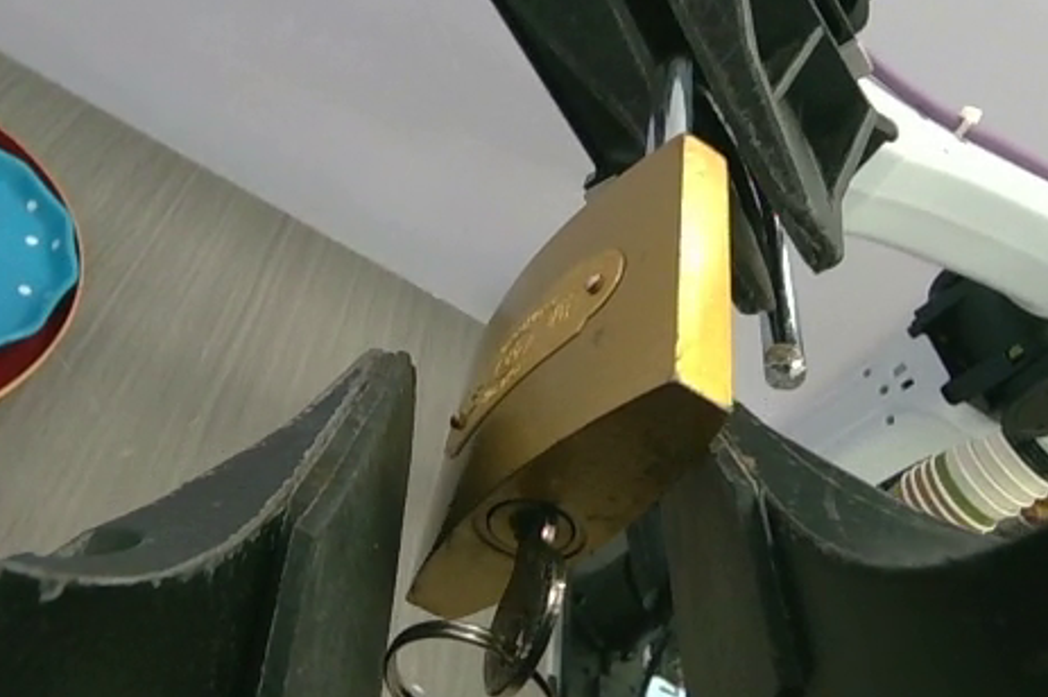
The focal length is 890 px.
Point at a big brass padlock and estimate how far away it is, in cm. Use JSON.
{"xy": [603, 383], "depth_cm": 11.1}
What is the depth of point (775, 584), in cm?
6.6
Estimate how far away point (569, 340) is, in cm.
12.6
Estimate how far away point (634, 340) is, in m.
0.111
